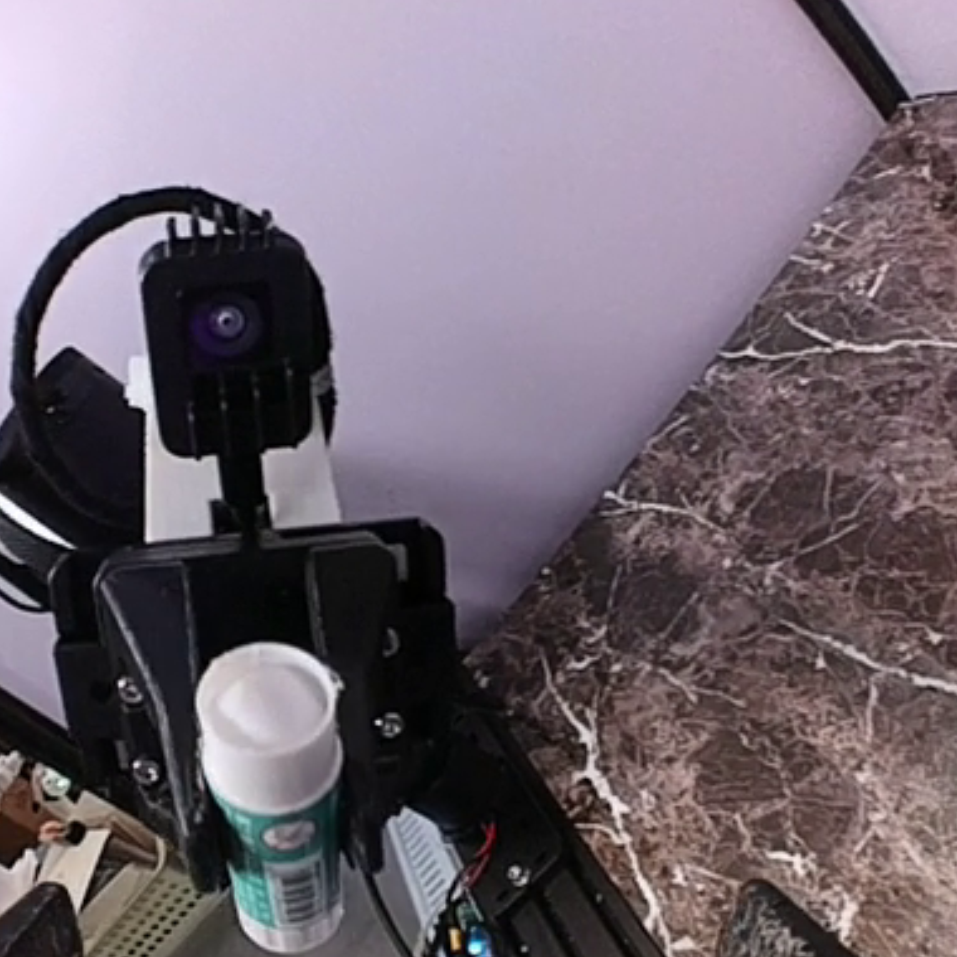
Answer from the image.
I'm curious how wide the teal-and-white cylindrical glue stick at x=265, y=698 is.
Roughly 1.9 cm.
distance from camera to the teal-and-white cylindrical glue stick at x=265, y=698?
Roughly 12.8 cm.
